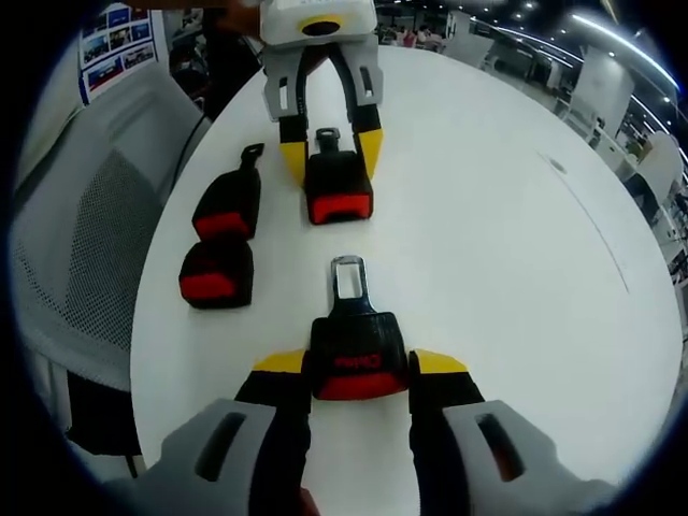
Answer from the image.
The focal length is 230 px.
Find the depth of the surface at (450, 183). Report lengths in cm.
22.7 cm
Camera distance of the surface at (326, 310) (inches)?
5.9 in
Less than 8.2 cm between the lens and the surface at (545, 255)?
no
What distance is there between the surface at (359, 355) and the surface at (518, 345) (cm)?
13.1 cm
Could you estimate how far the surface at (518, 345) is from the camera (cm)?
13.4 cm
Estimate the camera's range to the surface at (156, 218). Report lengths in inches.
8.2 in
